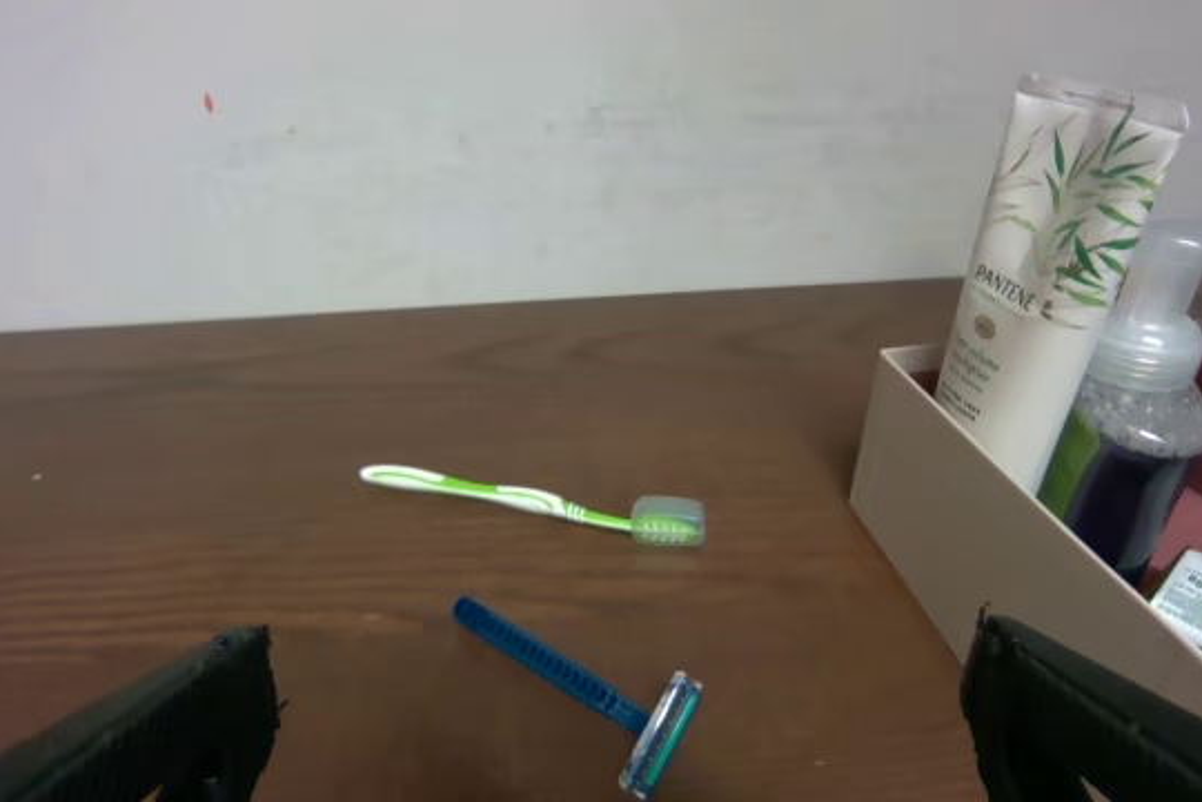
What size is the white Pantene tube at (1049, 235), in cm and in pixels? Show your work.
Actual size ~ 12.6 cm
Opposite edges: (969, 430), (1109, 90)
Size in the image = sqrt((1109 - 969)**2 + (430 - 90)**2) = 368 px
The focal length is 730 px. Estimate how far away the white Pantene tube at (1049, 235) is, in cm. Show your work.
Distance from the camera = focal length * actual size / size in the image = 730 * 12.6 / 368 = 25.0 cm
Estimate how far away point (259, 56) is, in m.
0.495
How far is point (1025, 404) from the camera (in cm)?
26.7
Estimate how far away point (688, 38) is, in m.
0.525
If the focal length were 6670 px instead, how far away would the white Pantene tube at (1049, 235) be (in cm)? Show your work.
Distance from the camera = focal length * actual size / size in the image = 6670 * 12.6 / 368 = 228.4 cm
